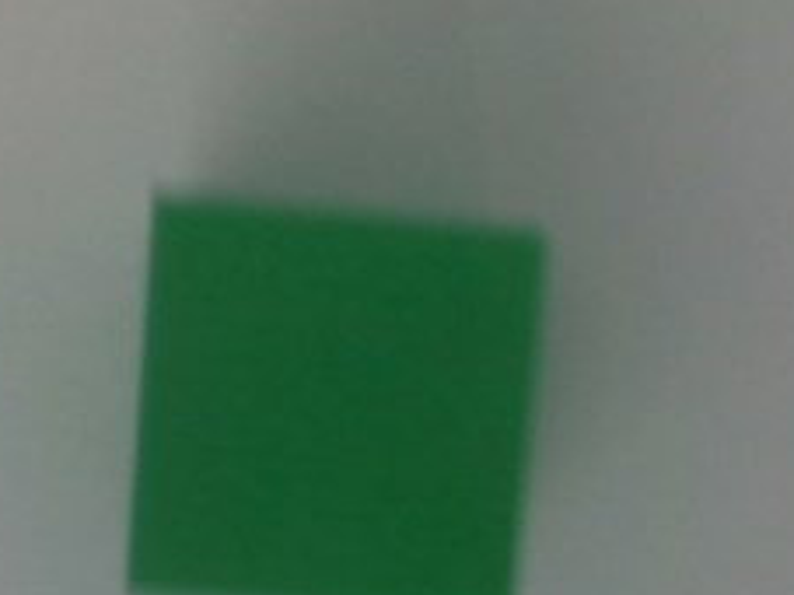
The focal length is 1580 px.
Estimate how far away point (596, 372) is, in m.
0.252
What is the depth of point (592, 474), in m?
0.253
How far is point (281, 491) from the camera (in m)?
0.192
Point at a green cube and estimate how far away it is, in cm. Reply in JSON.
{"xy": [341, 411], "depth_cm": 19.2}
